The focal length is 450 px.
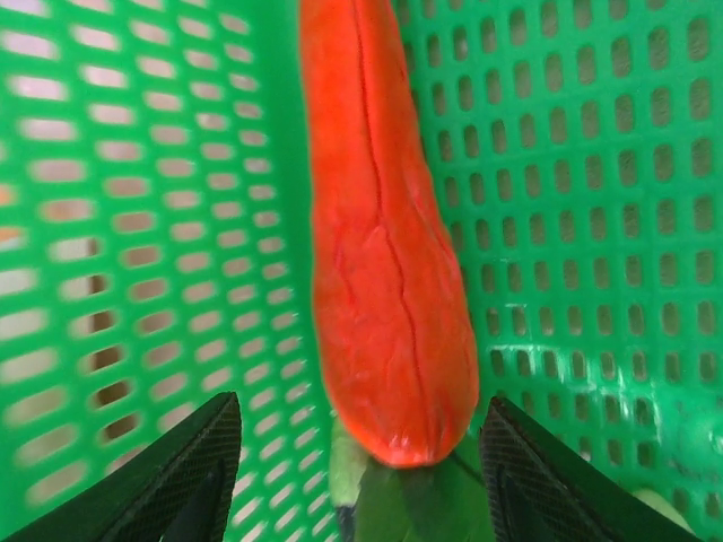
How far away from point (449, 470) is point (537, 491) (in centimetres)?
3.3

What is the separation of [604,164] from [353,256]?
2.38 inches

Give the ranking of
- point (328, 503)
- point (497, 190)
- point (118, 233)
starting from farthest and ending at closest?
point (328, 503)
point (497, 190)
point (118, 233)

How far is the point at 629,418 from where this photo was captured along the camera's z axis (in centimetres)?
10.8

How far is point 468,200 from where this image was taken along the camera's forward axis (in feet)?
0.372

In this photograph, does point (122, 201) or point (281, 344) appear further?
point (281, 344)

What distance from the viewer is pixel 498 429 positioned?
8.7cm

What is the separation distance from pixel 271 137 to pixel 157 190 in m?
0.037

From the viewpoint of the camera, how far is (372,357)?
9.5 centimetres

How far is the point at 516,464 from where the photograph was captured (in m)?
0.079

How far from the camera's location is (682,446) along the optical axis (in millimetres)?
104

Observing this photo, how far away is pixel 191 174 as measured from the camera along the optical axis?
0.103m

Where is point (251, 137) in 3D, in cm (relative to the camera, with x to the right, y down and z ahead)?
(-2.8, -3.4, 11.6)

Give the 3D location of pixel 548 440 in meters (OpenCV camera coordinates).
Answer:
(0.033, 0.030, 0.077)

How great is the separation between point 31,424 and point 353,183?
7.5 cm

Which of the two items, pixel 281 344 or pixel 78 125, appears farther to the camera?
pixel 281 344

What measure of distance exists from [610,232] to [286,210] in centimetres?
8.2

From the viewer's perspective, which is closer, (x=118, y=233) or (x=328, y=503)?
(x=118, y=233)

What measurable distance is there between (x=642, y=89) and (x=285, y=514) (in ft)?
0.457

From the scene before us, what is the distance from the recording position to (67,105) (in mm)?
82

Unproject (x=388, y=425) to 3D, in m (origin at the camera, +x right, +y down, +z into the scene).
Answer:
(0.006, 0.033, 0.095)

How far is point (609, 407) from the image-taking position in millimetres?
110

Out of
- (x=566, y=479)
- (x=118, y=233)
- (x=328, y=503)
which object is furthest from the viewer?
(x=328, y=503)
